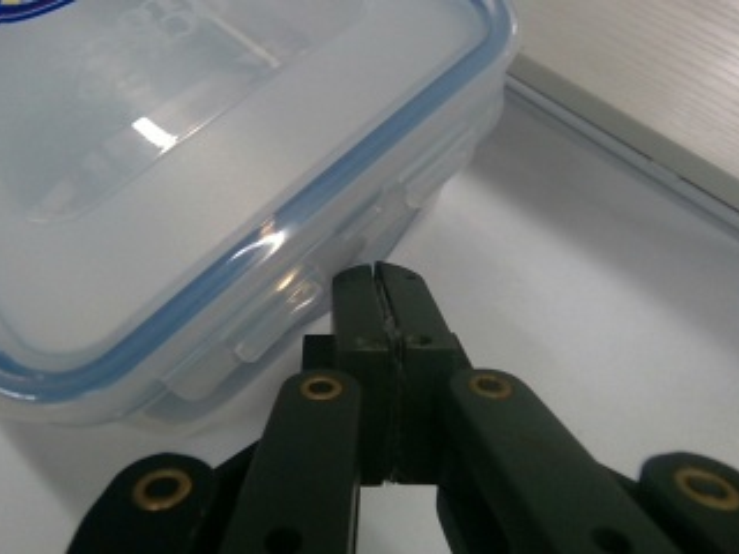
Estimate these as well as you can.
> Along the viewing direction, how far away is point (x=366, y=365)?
0.08 m
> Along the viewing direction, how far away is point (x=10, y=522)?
0.12 m
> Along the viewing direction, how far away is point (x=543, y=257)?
0.16 m
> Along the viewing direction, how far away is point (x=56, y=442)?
0.13 m
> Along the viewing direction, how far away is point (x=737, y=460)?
0.14 m
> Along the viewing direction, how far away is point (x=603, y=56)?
0.17 m
